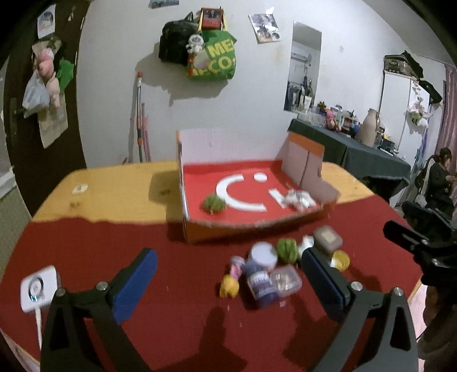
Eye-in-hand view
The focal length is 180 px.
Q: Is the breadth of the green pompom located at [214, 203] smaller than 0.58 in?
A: No
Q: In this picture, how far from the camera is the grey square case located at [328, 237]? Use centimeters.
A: 23.5 cm
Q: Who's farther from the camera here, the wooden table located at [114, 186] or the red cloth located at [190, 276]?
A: The wooden table
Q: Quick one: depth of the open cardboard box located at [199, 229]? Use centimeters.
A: 21.7 cm
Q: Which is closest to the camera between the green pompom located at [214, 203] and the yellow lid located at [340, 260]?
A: The yellow lid
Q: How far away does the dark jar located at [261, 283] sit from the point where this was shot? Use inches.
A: 6.6 in
